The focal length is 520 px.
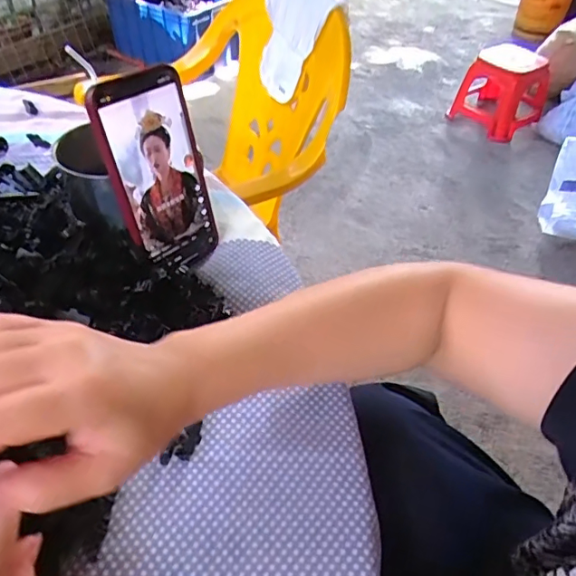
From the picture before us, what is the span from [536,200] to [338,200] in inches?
29.51

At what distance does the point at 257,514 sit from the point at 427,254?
145.9cm

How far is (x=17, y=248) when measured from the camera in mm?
376

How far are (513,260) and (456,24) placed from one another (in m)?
0.967

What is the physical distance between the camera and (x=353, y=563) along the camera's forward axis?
300 mm

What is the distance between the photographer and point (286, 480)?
0.330m

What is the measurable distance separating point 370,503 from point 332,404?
0.235 ft

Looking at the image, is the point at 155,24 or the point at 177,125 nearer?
the point at 177,125

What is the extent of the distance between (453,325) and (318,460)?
12.5cm

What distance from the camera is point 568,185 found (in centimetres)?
189.9

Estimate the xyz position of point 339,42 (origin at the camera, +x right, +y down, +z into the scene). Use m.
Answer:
(0.069, -0.331, 0.708)

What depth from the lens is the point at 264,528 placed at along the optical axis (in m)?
0.310

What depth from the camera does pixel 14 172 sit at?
0.498m

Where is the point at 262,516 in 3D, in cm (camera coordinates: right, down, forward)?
(-1.6, 13.9, 31.4)

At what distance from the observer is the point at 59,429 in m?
0.216

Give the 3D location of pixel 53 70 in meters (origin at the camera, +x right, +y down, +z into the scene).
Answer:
(-0.810, -0.753, 1.800)

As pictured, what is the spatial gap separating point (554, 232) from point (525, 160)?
408 millimetres

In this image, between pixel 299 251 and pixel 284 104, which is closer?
pixel 284 104

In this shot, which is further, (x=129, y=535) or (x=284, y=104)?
(x=284, y=104)

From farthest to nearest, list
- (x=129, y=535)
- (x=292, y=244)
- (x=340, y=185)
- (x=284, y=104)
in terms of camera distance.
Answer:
(x=340, y=185)
(x=292, y=244)
(x=284, y=104)
(x=129, y=535)

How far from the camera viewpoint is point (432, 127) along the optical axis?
1905 millimetres

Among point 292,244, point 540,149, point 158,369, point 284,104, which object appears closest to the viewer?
point 158,369

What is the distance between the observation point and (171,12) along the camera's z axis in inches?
60.53
